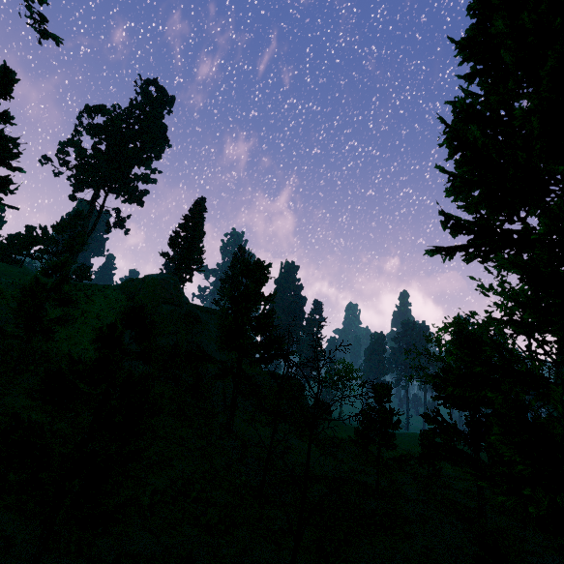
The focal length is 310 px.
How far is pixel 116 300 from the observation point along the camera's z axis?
32.2 m

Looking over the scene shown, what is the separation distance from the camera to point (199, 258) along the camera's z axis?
5271 centimetres

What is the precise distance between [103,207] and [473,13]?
5478cm

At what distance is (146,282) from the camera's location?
33395mm

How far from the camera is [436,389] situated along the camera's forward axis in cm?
1432

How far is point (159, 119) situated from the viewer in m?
54.6

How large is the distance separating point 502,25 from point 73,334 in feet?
108

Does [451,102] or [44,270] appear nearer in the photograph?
[451,102]

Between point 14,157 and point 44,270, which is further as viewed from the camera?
point 14,157

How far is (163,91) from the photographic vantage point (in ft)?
194

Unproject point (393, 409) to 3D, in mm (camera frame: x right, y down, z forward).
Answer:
(6533, 7481, 18259)

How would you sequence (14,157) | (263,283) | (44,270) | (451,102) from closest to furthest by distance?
(451,102)
(44,270)
(263,283)
(14,157)

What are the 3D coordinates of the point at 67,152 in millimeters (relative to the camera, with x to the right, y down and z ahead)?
(-30388, -18382, 44001)

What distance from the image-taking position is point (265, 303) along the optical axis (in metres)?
21.9

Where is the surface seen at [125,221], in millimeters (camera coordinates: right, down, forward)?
(-26553, -10375, 52817)

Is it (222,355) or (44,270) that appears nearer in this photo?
(44,270)

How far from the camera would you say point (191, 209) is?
4574 centimetres

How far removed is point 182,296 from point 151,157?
38104mm

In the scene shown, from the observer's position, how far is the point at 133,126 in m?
55.7

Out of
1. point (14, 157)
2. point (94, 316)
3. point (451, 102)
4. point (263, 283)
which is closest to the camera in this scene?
point (451, 102)

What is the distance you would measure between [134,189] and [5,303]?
42.1m

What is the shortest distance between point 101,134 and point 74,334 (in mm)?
38214

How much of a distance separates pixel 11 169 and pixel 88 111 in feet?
96.1
